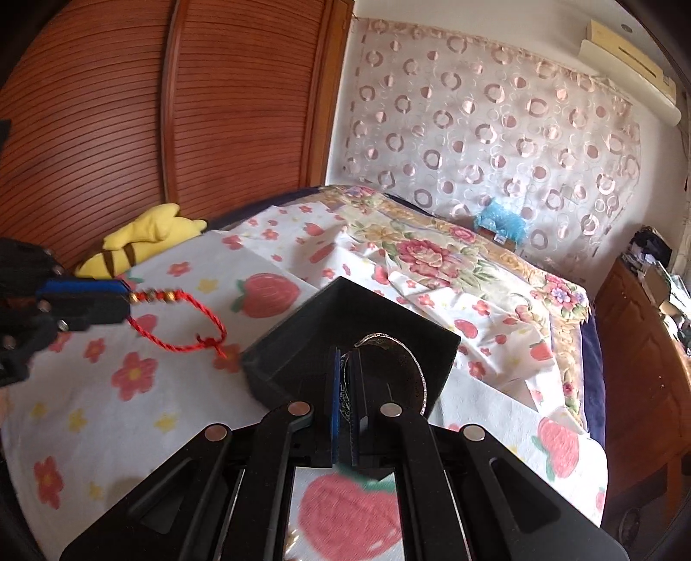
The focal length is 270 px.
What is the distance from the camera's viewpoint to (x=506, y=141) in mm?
1349

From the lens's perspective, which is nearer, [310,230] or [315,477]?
[315,477]

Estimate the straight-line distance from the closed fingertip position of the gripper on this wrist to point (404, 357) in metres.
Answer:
0.04

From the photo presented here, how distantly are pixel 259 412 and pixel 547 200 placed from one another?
6.642ft

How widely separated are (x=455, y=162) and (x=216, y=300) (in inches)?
74.55

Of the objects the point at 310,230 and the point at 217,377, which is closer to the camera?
the point at 217,377

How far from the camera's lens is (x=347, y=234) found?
96.3 cm

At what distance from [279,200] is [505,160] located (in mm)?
1527

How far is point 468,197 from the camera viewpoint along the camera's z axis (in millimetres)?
1719

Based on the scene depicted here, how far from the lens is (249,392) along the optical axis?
0.679 ft

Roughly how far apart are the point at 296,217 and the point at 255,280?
69.4cm

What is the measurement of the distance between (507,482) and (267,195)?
1236 millimetres

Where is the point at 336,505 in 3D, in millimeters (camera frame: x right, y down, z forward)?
(-6, 152, 143)

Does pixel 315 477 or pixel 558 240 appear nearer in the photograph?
pixel 315 477

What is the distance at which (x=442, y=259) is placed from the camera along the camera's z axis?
1.00m

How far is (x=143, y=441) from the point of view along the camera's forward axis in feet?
0.47

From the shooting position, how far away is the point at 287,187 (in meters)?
1.20

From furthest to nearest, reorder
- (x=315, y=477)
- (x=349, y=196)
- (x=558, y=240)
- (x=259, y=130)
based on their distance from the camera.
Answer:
(x=558, y=240) > (x=349, y=196) > (x=259, y=130) > (x=315, y=477)

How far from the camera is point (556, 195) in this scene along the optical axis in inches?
51.61

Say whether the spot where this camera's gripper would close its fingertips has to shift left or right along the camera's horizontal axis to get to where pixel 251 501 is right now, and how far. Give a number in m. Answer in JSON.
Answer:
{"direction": "left", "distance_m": 0.021}

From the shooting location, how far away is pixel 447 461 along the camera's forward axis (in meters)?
0.06

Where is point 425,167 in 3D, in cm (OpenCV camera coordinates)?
(60.5, -92.6, 177.7)

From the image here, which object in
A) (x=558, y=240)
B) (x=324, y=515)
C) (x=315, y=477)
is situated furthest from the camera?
(x=558, y=240)

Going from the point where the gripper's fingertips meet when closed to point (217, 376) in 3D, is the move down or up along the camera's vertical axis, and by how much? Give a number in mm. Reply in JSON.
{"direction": "down", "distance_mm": 41}

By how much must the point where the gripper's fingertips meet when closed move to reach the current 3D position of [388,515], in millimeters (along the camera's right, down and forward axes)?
(30, 126, 10)

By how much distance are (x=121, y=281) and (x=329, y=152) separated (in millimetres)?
2355

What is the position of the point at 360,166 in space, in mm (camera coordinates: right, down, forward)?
(138, -1038, 2056)
